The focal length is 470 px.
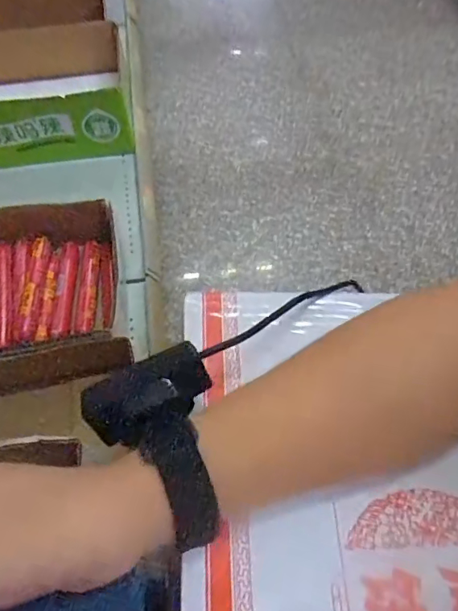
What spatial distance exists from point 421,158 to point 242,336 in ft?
3.52

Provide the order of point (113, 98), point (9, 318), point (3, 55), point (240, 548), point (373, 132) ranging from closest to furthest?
point (240, 548) → point (9, 318) → point (113, 98) → point (3, 55) → point (373, 132)

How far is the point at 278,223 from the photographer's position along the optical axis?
1.07 m

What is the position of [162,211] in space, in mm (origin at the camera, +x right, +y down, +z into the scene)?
(-154, -222, 1087)

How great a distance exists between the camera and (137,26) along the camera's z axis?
1.29 m

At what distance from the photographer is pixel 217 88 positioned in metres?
1.32

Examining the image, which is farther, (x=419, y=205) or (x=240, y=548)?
(x=419, y=205)

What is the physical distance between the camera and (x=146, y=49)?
131.2 cm

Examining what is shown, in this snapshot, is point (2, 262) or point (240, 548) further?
point (2, 262)

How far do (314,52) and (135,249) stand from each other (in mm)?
906

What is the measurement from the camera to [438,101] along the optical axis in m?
1.25

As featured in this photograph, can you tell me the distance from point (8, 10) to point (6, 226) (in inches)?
31.81

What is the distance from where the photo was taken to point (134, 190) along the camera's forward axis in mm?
926

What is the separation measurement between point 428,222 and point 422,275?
0.16m

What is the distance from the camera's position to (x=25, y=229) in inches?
30.51

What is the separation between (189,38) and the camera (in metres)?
1.36

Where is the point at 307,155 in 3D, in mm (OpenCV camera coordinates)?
(198, -381, 1170)

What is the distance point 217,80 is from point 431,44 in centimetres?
64.1

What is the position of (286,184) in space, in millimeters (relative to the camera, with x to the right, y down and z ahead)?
(141, -296, 1129)

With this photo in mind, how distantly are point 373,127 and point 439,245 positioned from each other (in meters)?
0.40

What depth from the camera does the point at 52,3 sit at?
47.06 inches

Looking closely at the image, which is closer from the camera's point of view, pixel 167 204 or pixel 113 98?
pixel 113 98

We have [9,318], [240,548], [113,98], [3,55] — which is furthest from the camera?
[3,55]
